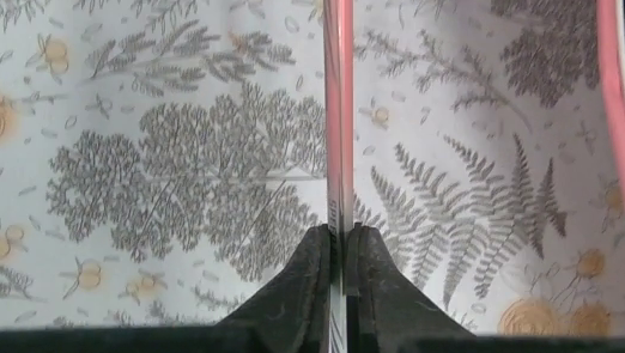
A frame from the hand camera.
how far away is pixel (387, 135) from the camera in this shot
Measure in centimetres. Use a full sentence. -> Pixel (387, 135) is at a depth of 29.1 centimetres.
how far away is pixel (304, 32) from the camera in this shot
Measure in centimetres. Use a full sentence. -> Pixel (304, 32) is at a depth of 28.3 centimetres.
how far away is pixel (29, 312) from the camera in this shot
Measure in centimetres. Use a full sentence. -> Pixel (29, 312) is at a depth of 28.2 centimetres.
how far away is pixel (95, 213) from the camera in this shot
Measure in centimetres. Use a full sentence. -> Pixel (95, 213) is at a depth of 28.2 centimetres.
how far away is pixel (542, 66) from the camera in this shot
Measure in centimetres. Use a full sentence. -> Pixel (542, 66) is at a depth of 29.6 centimetres.
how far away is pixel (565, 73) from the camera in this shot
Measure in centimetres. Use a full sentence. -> Pixel (565, 73) is at a depth of 29.8 centimetres.
